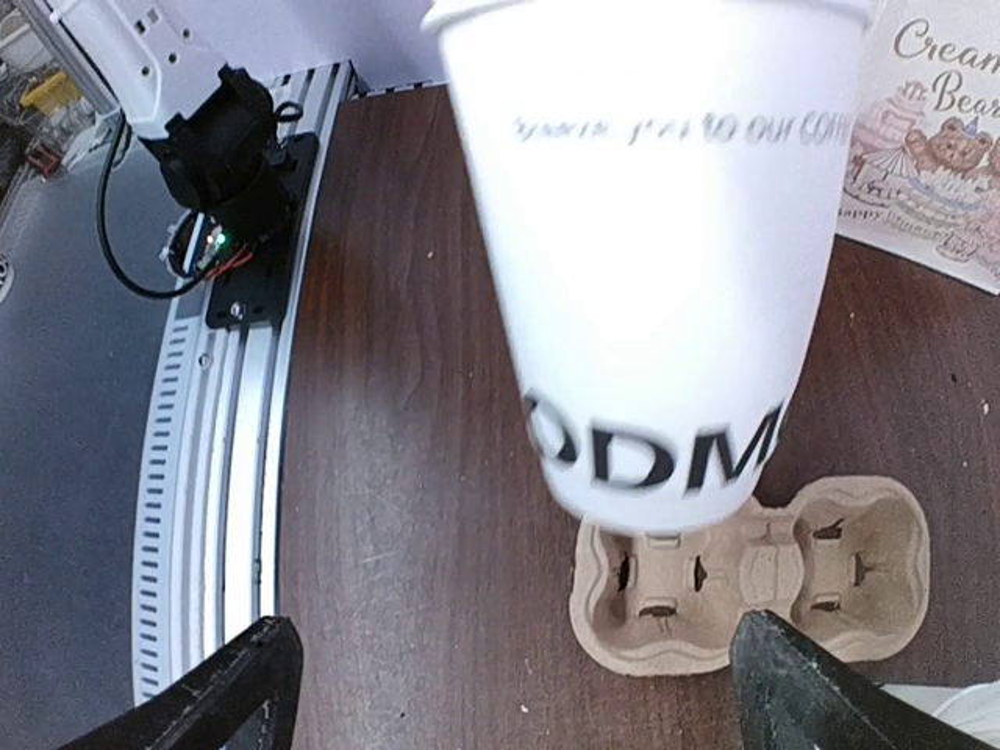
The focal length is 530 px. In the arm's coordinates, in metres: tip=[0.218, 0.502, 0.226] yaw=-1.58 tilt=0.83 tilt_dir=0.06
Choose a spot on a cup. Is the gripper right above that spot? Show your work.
Cup: at (657, 235)
Going straight down, the gripper lands at: (541, 611)
Offset right in the image ≈ 0.024 m
Offset up in the image ≈ 0.061 m
Image right, in the arm's axes = (cos(yaw), sin(yaw)) = (cos(-1.58), sin(-1.58)) = (-0.009, -1.000)
Image up, in the arm's axes = (-sin(yaw), cos(yaw)) = (1.000, -0.009)
Move = offset right · image right + offset up · image up = 0.024 · (-0.009, -1.000) + 0.061 · (1.000, -0.009) = (0.061, -0.025) m
Goal = tip + move = (0.218, 0.502) + (0.061, -0.025) = (0.279, 0.477) m
Length of the move = √(0.061² + (-0.025)²) = 0.066 m
Lined up (within 0.02 m)? 0.066 ≥ 0.02, so no
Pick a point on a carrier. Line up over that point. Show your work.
Carrier: at (750, 586)
Going straight down, the gripper lands at: (541, 611)
Offset right in the image ≈ 0.111 m
Offset up in the image ≈ 0.006 m
Image right, in the arm's axes = (cos(yaw), sin(yaw)) = (cos(-1.58), sin(-1.58)) = (-0.009, -1.000)
Image up, in the arm's axes = (-sin(yaw), cos(yaw)) = (1.000, -0.009)
Move = offset right · image right + offset up · image up = 0.111 · (-0.009, -1.000) + 0.006 · (1.000, -0.009) = (0.005, -0.111) m
Goal = tip + move = (0.218, 0.502) + (0.005, -0.111) = (0.223, 0.391) m
Length of the move = √(0.005² + (-0.111)²) = 0.111 m
Lined up before moving (within 0.02 m)? 0.111 ≥ 0.02, so no
